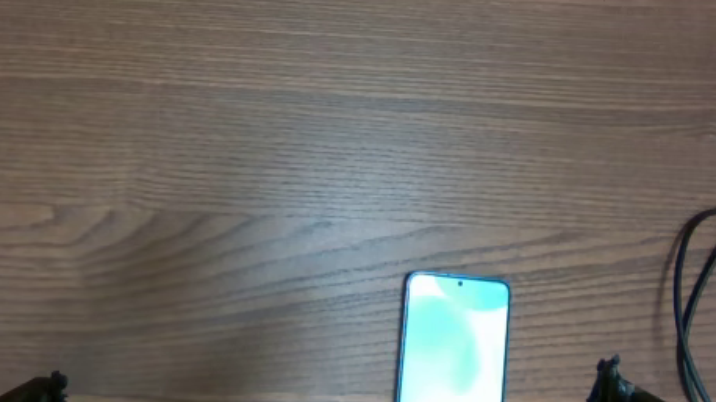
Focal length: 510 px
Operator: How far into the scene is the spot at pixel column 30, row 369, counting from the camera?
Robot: 303mm
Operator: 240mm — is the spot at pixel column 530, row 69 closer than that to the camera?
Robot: no
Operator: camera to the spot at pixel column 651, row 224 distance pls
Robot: 403mm
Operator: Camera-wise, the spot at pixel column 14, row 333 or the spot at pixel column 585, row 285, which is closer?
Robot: the spot at pixel column 14, row 333
